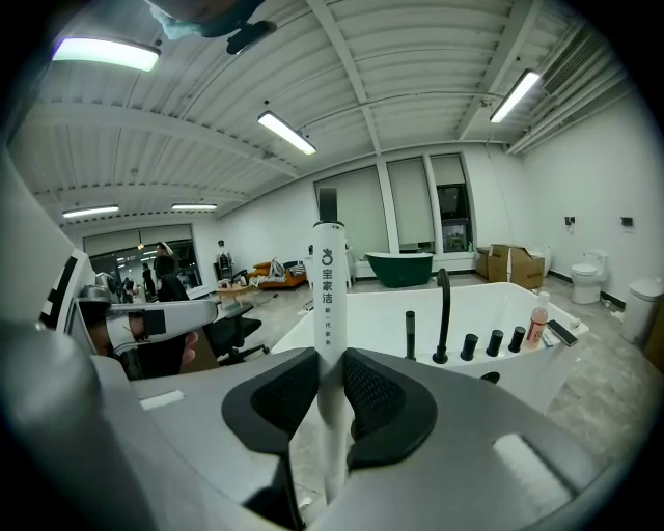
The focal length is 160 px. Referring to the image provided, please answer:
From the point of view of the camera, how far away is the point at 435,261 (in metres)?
2.750

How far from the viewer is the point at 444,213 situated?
263.1 cm

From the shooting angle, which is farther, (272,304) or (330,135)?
(272,304)

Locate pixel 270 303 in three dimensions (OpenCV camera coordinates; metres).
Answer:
(-1.191, 0.696, 2.817)

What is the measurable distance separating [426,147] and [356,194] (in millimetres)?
1755

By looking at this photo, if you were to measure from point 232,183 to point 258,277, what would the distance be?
2349 mm

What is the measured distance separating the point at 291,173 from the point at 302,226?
1227mm

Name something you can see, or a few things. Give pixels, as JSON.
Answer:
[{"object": "small pink bottle", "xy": [536, 322]}]

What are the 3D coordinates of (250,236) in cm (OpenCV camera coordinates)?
(-242.1, -88.2, 424.4)

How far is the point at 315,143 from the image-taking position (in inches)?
91.24

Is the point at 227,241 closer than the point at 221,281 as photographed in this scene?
No

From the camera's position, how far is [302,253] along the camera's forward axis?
12.442 feet

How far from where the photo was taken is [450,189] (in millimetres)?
2474

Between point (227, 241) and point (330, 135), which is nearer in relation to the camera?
point (330, 135)

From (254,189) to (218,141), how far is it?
2343 millimetres

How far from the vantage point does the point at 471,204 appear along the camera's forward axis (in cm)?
230.7

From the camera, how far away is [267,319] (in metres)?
2.149

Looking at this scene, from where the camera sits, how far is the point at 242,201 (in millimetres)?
3786
